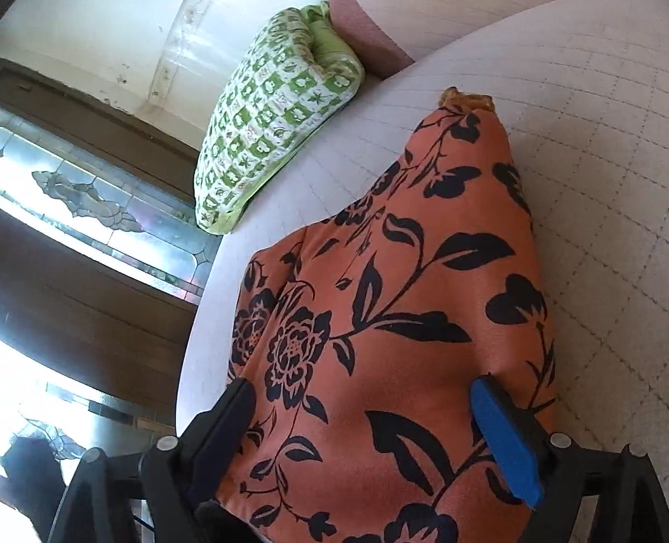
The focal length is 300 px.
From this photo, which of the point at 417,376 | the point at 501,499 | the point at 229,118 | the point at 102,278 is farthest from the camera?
the point at 102,278

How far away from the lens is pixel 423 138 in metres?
0.17

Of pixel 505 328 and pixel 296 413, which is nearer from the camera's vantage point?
pixel 505 328

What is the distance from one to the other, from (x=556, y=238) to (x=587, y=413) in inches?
3.56

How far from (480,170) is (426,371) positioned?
94 millimetres

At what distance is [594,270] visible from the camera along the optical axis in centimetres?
10.4

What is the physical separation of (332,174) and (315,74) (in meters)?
0.20

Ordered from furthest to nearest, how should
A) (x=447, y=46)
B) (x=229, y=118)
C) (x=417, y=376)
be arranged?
(x=229, y=118) → (x=447, y=46) → (x=417, y=376)

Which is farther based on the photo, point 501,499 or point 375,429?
point 375,429

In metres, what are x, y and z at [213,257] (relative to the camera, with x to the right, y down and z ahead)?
(-0.479, -0.059, 1.133)

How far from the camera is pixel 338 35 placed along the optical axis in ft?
1.55

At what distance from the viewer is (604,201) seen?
10.9 centimetres

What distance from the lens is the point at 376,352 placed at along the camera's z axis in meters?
0.12

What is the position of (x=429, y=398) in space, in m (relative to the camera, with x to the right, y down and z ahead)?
(0.035, 0.047, 0.102)

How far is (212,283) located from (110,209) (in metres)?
0.64

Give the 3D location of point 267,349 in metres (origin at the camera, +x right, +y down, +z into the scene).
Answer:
(-0.050, 0.056, 0.214)

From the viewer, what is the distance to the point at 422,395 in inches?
4.08

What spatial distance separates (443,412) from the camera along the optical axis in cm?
9.7

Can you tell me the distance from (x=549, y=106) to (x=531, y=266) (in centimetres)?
15.5

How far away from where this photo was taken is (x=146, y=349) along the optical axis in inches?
35.05

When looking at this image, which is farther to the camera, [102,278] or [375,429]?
[102,278]

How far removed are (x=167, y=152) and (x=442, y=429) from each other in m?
1.33

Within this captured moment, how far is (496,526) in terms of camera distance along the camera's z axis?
0.06 m
